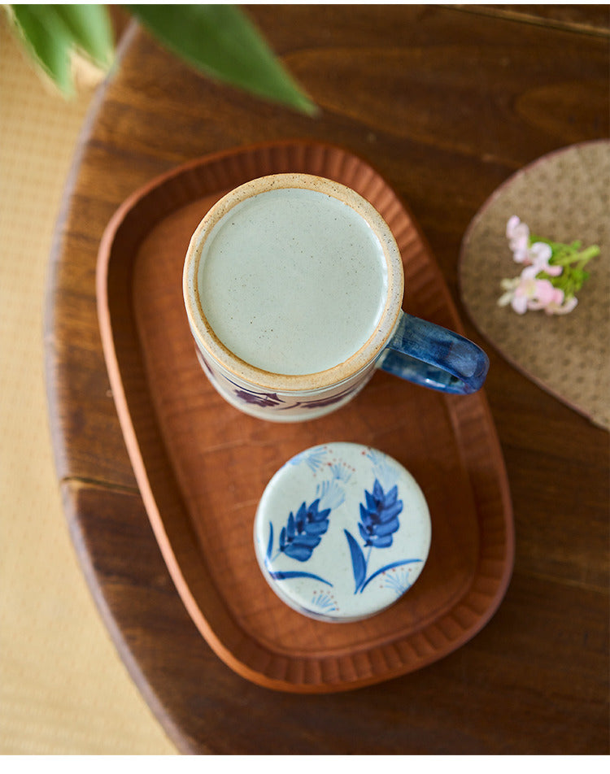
Input: Before I do anything, I need to know how wide the terracotta oval tray is. Answer in inches. Round it. Digits only.
Output: 7
Input: Looking at the round ceramic lid at (342,532), how wide is it? Answer in inches. Round it. Digits only.
Output: 3
Input: How far are the ceramic mug at (307,302) and the terracotta oval tray at (243,450) from each other? Answer in inches. Round it. Digits only.
Output: 4
